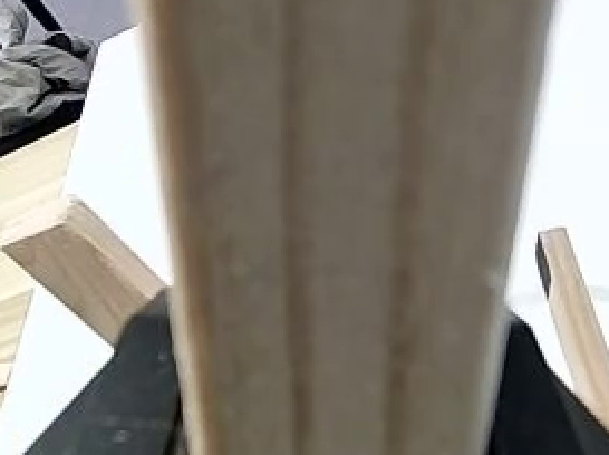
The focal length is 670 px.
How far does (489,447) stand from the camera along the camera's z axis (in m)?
0.060

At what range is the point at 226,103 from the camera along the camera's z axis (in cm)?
4.5

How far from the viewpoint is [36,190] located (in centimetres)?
85.9

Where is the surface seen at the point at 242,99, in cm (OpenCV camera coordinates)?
(-0.4, -0.8, 4.5)

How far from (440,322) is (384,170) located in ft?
0.044

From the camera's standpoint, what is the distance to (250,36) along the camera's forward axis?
44mm

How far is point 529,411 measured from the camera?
6.3 centimetres

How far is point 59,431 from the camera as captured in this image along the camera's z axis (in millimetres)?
64

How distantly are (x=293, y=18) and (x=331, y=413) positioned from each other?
0.101ft

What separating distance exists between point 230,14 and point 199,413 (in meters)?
0.032

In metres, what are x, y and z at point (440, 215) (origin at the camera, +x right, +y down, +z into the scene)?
(0.010, -0.001, 0.048)

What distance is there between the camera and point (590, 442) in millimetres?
61

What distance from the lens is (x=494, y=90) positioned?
44 millimetres

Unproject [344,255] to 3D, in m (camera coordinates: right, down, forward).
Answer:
(0.003, 0.002, 0.049)

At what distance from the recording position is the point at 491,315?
52 millimetres
